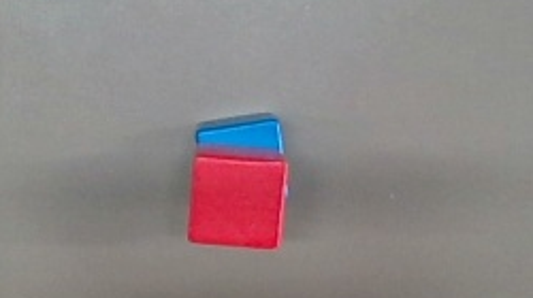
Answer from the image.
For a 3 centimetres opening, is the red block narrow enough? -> Nope
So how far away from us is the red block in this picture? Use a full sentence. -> In this image, the depth of the red block is roughly 43.7 centimetres.
